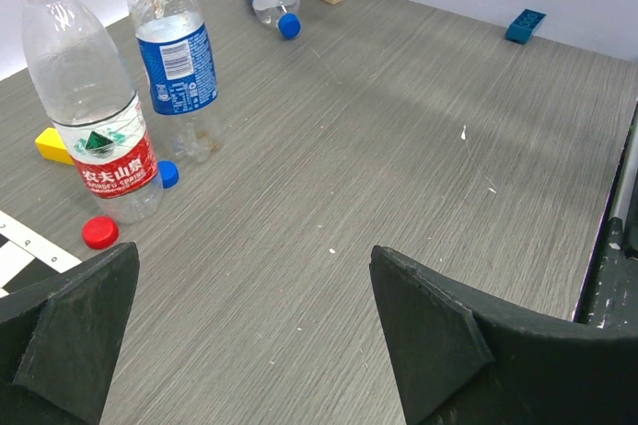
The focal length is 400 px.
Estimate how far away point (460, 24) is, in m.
0.624
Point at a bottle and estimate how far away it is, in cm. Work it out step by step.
Position in the image: (80, 74)
Endpoints: (48, 114), (130, 77)
Size in the image = √((130 - 48)² + (114 - 77)²) = 90 px
Physical size ≈ 6.4 cm
Distance from the camera = focal length × physical size / size in the image = 400 × 6.4 / 90 = 28.4 cm
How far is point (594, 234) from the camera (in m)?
0.370
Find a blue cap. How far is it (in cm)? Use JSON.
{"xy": [288, 24], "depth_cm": 57.6}
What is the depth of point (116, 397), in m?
0.287
